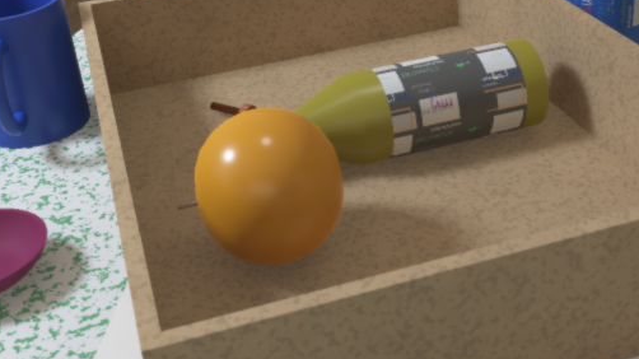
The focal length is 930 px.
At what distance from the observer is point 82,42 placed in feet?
2.660

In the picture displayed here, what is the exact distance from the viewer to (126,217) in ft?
1.358

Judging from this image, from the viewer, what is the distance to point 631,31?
653 millimetres

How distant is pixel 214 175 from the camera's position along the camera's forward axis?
45.5cm

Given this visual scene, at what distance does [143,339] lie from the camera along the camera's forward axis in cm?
34.1

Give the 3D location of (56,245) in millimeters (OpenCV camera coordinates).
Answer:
(-150, 37, 539)

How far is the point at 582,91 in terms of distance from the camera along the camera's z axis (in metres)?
0.579

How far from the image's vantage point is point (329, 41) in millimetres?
730

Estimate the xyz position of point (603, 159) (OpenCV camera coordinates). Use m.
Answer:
(0.172, -0.012, 0.554)

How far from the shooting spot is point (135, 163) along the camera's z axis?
0.606 m

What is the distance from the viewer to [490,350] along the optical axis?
0.385 metres
